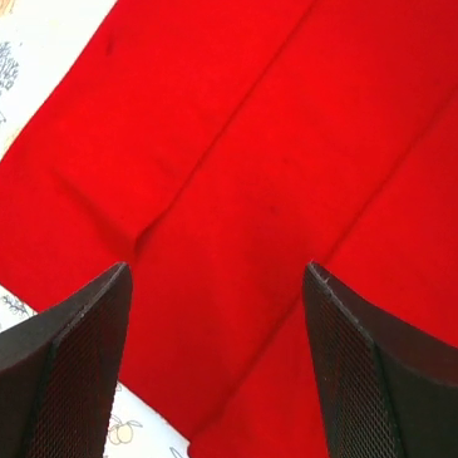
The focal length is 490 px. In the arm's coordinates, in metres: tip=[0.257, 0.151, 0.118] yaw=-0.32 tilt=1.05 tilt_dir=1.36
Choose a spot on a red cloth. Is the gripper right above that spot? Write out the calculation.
Red cloth: pixel (372, 92)
Going straight down, the gripper lands at: (255, 283)
Offset right in the picture ≈ 0.060 m
Offset up in the picture ≈ 0.095 m
Picture right, in the arm's axes = (cos(yaw), sin(yaw)) = (cos(-0.32), sin(-0.32)) = (0.949, -0.315)
Picture up, in the arm's axes = (-sin(yaw), cos(yaw)) = (0.315, 0.949)
Move = offset right × picture right + offset up × picture up = 0.060 × (0.949, -0.315) + 0.095 × (0.315, 0.949) = (0.087, 0.071) m
Target = tip + move = (0.257, 0.151) + (0.087, 0.071) = (0.344, 0.222) m
Distance to move = √(0.087² + 0.071²) = 0.112 m
Lined up (within 0.02 m)? 0.112 ≥ 0.02, so no
